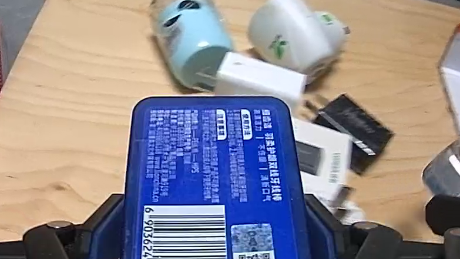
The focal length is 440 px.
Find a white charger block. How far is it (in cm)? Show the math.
Location: (239, 75)
Endpoints: (217, 71), (303, 90)
Size in the image = √((303 − 217)² + (90 − 71)²) = 88 px
Physical size ≈ 4.7 cm
Depth = focal length × physical size / size in the image = 440 × 4.7 / 88 = 23.5 cm
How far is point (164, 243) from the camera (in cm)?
10.7
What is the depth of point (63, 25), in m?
0.30
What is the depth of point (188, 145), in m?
0.13
